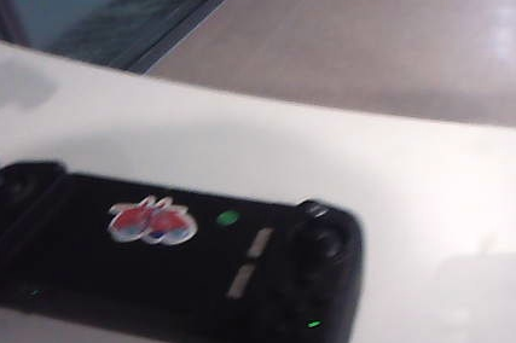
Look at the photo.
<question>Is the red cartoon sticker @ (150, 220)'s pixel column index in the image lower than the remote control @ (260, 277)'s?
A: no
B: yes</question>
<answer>B</answer>
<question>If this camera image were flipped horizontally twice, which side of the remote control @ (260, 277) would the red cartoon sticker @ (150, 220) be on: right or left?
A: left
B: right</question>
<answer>A</answer>
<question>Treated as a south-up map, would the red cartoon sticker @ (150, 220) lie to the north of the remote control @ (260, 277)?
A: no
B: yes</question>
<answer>A</answer>
